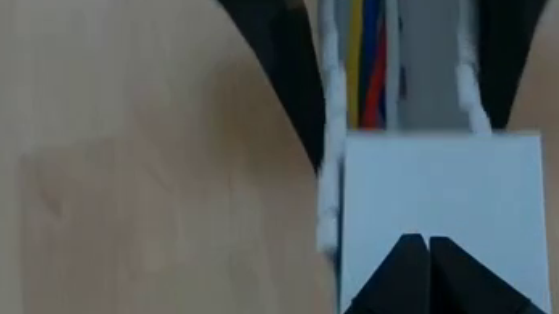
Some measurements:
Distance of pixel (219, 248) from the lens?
roughly 185 mm
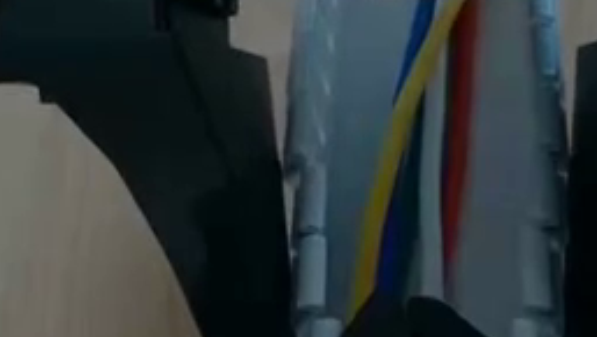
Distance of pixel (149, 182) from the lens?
roughly 105 mm
